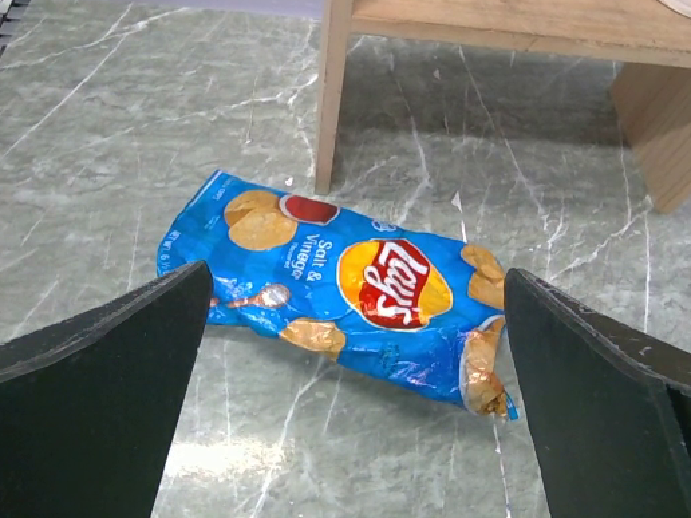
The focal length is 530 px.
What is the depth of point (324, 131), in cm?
45.7
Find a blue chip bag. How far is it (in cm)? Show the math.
Location: (350, 285)
Edge pixels: (170, 225), (498, 337)
Size in the image = √((498 - 170)² + (337 - 225)²) = 347 px
Real size ≈ 27.6 cm
Depth = focal length · real size / size in the image = 530 · 27.6 / 347 = 42.2 cm
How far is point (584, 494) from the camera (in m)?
0.092
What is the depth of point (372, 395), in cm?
43.3
